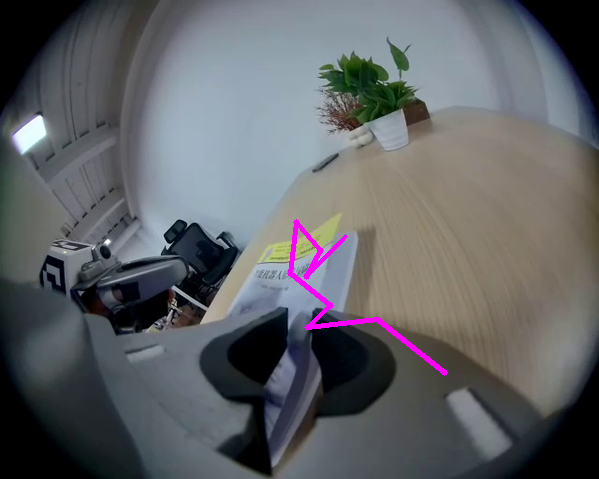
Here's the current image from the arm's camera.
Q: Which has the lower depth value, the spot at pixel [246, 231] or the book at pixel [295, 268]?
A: The book at pixel [295, 268]
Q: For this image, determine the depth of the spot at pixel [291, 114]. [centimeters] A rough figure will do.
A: 63 centimetres
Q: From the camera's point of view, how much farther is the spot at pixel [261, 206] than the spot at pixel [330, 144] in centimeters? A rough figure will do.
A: 47 centimetres
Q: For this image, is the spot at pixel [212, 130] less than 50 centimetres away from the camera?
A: No
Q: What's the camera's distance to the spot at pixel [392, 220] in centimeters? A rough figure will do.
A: 16 centimetres
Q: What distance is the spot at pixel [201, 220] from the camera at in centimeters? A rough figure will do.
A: 157 centimetres
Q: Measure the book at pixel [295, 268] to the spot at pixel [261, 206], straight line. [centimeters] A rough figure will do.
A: 108 centimetres
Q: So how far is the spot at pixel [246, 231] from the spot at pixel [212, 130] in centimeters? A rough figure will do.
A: 100 centimetres
